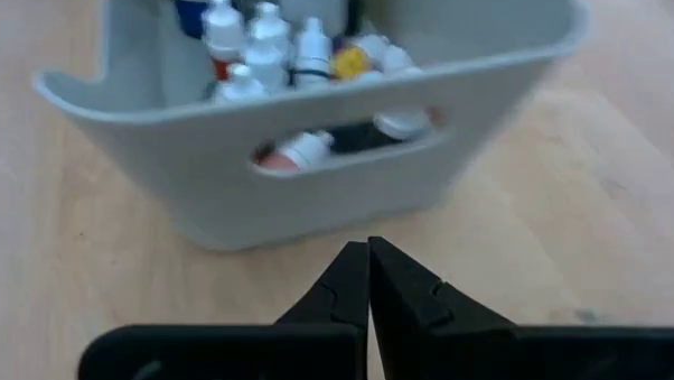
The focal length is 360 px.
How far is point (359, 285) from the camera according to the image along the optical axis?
73 millimetres

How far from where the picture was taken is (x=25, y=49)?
19.8 centimetres

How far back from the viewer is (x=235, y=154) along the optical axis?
0.09m

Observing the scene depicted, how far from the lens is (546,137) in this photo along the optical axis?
0.19m

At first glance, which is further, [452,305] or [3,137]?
[3,137]

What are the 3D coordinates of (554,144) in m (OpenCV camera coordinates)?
(0.111, -0.023, 0.186)

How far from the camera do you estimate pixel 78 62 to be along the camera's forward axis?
19.6 cm

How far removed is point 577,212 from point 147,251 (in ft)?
0.60

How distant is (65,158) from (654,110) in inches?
12.04

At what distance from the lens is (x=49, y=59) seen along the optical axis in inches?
7.68

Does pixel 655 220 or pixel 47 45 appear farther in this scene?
pixel 47 45

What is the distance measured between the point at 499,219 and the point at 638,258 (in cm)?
5.8

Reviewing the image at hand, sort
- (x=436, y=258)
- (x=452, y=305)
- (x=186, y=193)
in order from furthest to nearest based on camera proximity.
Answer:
(x=436, y=258)
(x=186, y=193)
(x=452, y=305)

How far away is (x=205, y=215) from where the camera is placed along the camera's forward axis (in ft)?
0.36

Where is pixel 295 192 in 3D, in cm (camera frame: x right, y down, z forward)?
(-1.3, 0.1, 11.3)

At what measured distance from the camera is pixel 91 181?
156mm

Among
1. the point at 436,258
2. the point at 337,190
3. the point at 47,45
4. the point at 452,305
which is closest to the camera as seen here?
the point at 452,305

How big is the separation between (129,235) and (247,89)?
7.6 centimetres

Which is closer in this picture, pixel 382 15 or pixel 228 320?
pixel 228 320

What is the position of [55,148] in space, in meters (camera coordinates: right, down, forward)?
(-0.130, -0.019, 0.164)

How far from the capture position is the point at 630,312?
0.14 metres

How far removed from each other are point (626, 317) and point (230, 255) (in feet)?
0.51

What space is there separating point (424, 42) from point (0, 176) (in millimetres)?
199
